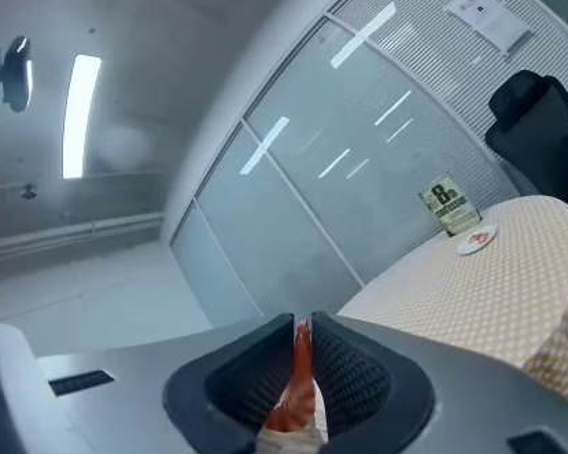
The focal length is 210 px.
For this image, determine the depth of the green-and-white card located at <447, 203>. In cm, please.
71.2 cm.

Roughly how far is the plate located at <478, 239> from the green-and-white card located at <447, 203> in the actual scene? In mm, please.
236 mm.

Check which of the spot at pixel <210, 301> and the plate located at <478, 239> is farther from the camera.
The spot at pixel <210, 301>.

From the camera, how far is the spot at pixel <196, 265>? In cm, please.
253.5 cm.

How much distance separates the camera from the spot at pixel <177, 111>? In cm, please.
221.4 cm.

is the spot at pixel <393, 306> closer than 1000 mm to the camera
Yes.

